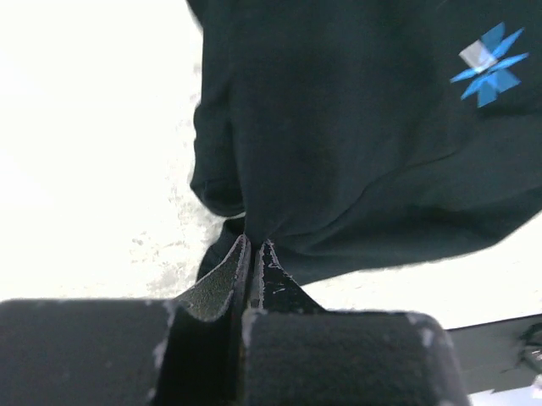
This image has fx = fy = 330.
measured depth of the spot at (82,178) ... 22.0 centimeters
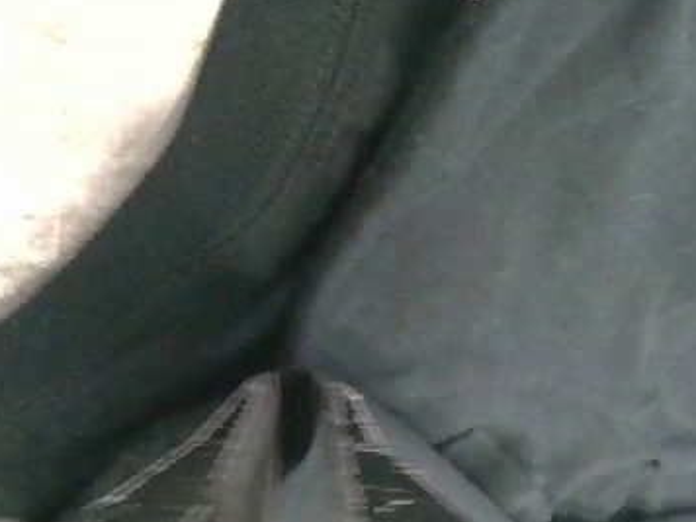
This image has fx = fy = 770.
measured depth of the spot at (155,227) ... 14.1 centimeters
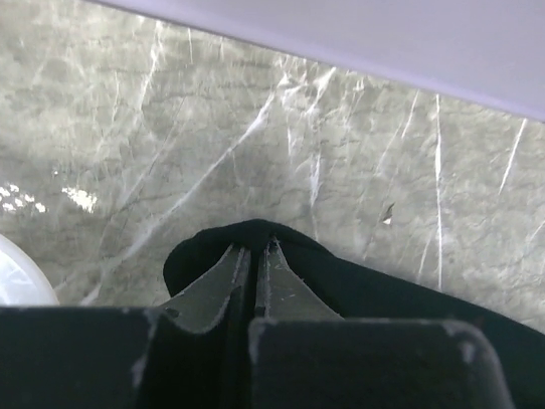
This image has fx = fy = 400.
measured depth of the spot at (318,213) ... 24.7 centimeters
